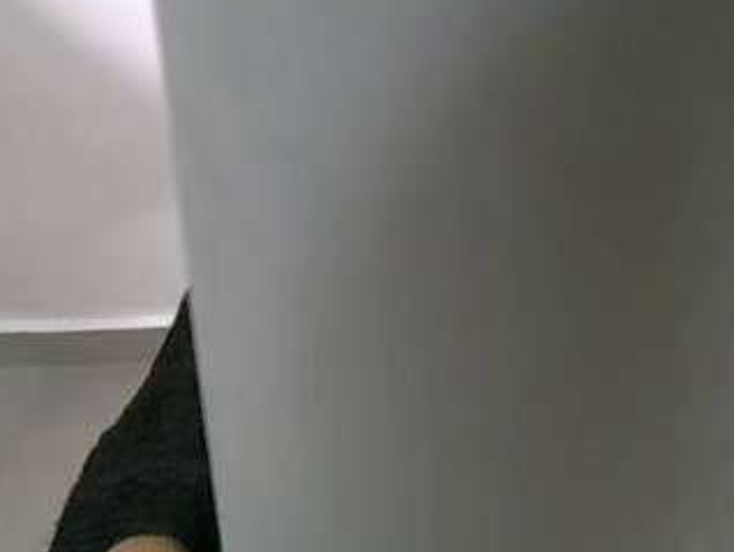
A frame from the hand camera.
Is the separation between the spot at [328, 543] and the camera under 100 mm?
yes
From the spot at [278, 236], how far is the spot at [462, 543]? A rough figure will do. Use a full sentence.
The Euclidean distance from the spot at [278, 236] to the spot at [462, 543] measures 24 mm.
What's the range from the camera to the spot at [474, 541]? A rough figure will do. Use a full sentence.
The estimated depth of the spot at [474, 541] from the camera is 62 mm.
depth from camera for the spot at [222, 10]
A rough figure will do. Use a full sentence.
The z-distance from the camera to the spot at [222, 10] is 52 mm.
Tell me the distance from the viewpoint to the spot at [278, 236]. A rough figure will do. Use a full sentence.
Along the camera's viewing axis, the spot at [278, 236] is 57 mm out.
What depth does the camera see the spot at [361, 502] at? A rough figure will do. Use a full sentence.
From the viewpoint of this photo, the spot at [361, 502] is 63 mm away.
